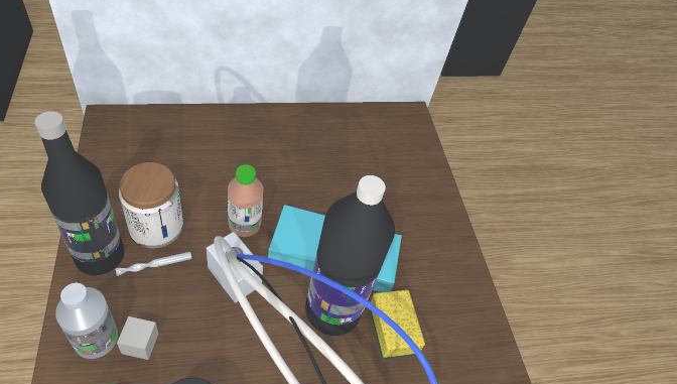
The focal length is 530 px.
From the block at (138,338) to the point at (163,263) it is 139 mm.
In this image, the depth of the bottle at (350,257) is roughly 638 mm.
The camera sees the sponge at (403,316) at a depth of 807 mm.
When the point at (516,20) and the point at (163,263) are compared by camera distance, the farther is the point at (516,20).
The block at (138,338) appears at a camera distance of 725 mm.
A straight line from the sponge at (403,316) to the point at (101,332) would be 425 mm long.
